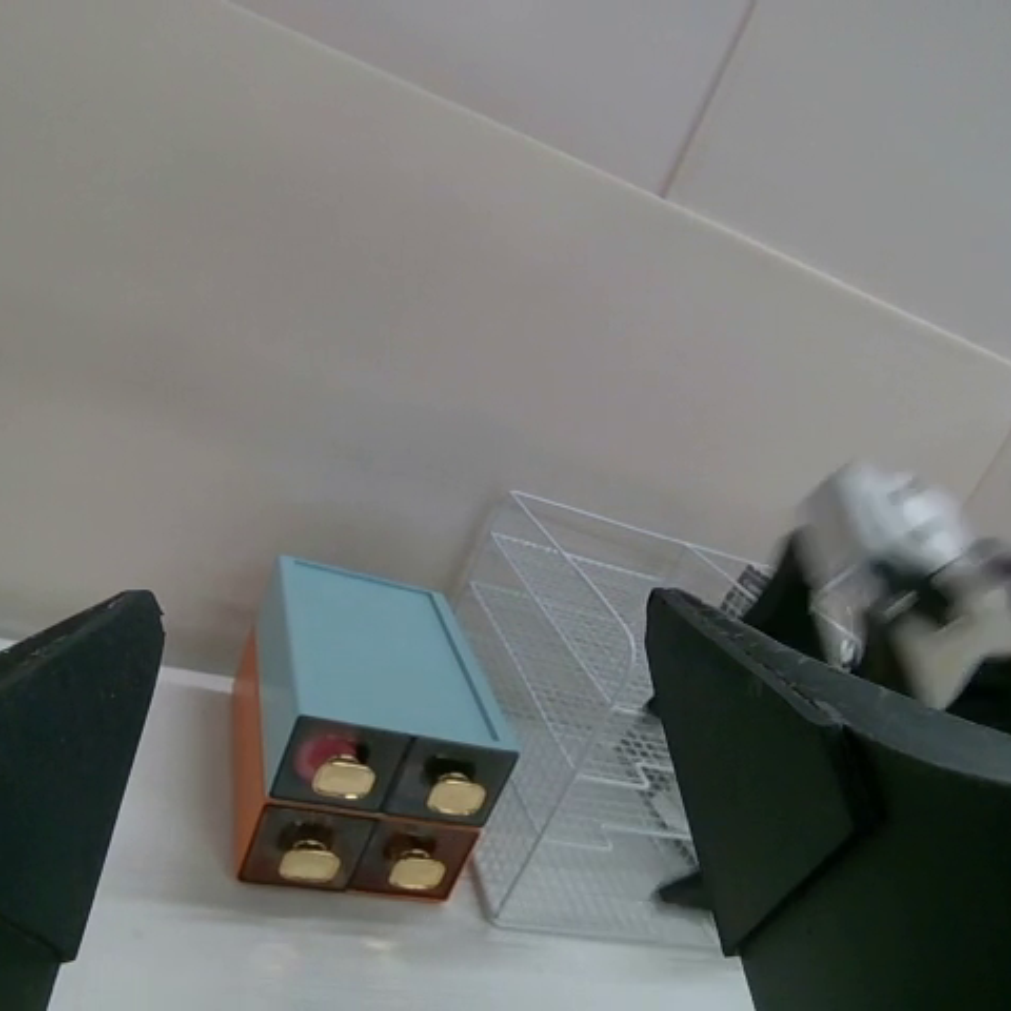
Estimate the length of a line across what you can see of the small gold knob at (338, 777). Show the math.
Physical size ≈ 3.8 cm
Endpoints: (314, 777), (373, 777)
Size in the image = 373 - 314 = 59 px
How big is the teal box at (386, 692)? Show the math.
Physical size ≈ 18.1 cm
Endpoints: (259, 675), (497, 707)
Size in the image = √((497 - 259)² + (707 - 675)²) = 240 px
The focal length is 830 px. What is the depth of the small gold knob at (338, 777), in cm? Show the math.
Depth = focal length × physical size / size in the image = 830 × 3.8 / 59 = 53.5 cm
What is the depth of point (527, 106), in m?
0.68
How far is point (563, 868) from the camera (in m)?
0.71
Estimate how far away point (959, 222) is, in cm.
81.3
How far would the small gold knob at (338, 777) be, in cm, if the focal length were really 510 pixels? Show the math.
Depth = focal length × physical size / size in the image = 510 × 3.8 / 59 = 32.8 cm
